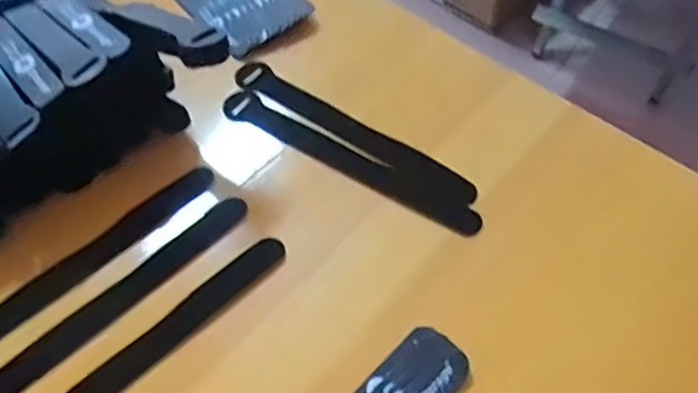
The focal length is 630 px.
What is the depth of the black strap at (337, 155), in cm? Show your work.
Opposite edges: (227, 97), (481, 225)
Physical size ≈ 19.2 cm
Size in the image = √((481 - 227)² + (225 - 97)²) = 284 px
Distance from the camera = focal length · physical size / size in the image = 630 · 19.2 / 284 = 42.6 cm
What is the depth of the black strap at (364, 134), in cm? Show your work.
Opposite edges: (239, 68), (476, 193)
Physical size ≈ 18.7 cm
Size in the image = √((476 - 239)² + (193 - 68)²) = 268 px
Distance from the camera = focal length · physical size / size in the image = 630 · 18.7 / 268 = 44.0 cm
